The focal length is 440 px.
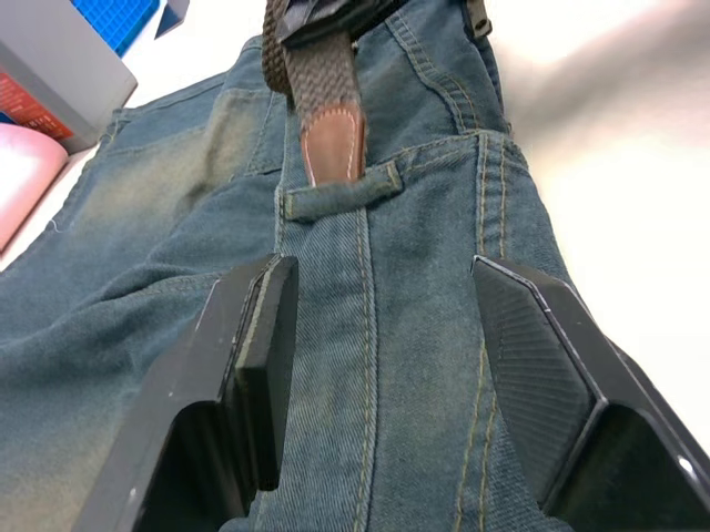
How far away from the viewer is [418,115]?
20.6 centimetres

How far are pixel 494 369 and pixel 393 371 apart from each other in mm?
58

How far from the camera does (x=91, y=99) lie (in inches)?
16.74

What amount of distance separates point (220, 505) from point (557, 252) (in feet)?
0.43

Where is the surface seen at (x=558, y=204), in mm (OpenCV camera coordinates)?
(84, -25, 176)

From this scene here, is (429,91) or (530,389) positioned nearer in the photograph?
(530,389)

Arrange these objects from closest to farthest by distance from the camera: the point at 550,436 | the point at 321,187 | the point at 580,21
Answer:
the point at 550,436, the point at 321,187, the point at 580,21

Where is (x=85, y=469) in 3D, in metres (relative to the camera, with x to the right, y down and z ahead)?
(-0.117, 0.090, 0.191)

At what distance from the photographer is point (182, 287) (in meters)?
0.20

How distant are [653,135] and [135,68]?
21.15 inches

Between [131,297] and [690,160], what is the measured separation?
0.24 m

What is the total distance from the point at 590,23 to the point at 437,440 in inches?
9.41

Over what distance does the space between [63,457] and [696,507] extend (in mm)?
236

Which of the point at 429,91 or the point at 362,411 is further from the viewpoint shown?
the point at 429,91

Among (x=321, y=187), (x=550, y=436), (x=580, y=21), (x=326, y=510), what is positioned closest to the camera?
(x=550, y=436)

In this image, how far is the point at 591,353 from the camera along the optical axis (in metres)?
0.06

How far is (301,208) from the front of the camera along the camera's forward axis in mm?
184

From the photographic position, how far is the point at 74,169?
1.360ft

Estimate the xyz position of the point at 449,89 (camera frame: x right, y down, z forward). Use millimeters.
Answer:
(47, -84, 206)

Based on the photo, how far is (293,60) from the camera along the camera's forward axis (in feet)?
0.59

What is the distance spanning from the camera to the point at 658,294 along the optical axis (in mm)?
139

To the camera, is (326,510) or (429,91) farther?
(429,91)

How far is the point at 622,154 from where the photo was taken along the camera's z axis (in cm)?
17.7
